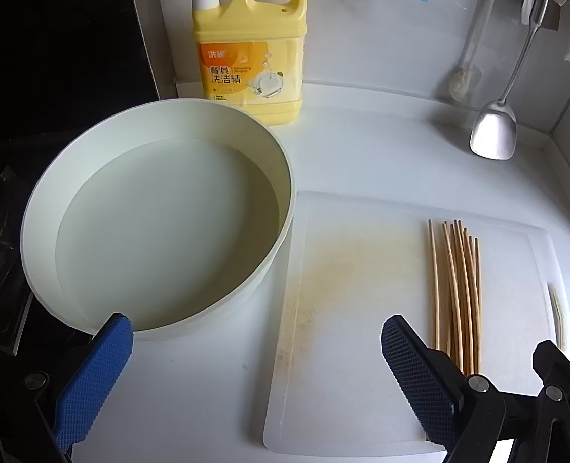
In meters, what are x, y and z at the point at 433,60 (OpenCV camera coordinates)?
(0.241, -0.267, 0.397)

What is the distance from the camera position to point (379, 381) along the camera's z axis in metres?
0.246

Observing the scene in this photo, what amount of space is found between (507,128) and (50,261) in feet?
2.170

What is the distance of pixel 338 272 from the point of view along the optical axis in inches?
11.97

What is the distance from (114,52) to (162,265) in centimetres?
29.6

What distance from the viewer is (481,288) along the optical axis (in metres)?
0.292

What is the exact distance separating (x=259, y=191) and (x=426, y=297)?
0.213 m

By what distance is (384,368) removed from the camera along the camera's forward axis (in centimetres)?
25.3

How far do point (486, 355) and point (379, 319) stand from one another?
0.132m

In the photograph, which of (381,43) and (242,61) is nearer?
(242,61)

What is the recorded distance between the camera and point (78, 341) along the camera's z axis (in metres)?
0.256

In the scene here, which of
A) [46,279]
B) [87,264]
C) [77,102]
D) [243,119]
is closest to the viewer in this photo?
[46,279]

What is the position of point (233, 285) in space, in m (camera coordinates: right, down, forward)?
(-0.046, 0.050, 0.279)

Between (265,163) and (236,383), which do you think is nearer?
(236,383)

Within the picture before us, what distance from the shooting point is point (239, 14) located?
0.291m

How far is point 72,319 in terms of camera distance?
0.688 feet

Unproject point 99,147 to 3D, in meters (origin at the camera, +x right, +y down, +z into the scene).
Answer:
(-0.235, -0.109, 0.335)

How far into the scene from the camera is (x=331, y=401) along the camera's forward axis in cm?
23.7

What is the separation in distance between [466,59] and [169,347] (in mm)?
565

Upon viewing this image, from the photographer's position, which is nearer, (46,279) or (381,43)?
(46,279)

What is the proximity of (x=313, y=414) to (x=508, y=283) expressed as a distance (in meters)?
0.271

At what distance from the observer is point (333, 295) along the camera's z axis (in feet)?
0.954

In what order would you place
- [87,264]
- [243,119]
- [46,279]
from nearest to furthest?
[46,279], [87,264], [243,119]
